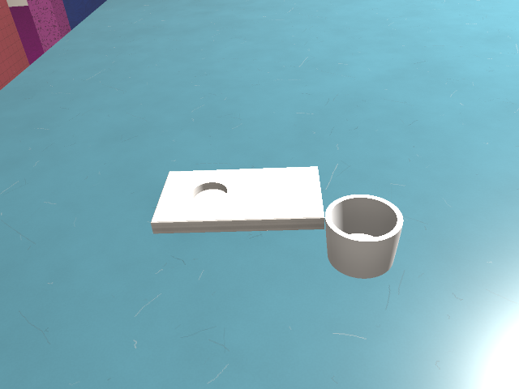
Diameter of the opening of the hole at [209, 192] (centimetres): 2.1
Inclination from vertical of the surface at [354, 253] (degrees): 4
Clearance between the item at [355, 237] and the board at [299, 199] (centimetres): 1.0
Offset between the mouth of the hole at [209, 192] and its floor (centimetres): 0.5
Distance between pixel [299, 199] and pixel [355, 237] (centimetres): 6.1
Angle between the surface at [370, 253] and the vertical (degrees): 4
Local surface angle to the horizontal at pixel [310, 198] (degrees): 0
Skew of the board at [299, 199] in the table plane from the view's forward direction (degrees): 86
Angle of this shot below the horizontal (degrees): 35
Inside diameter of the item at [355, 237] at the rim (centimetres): 3.1
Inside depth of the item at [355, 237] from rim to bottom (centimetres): 2.3
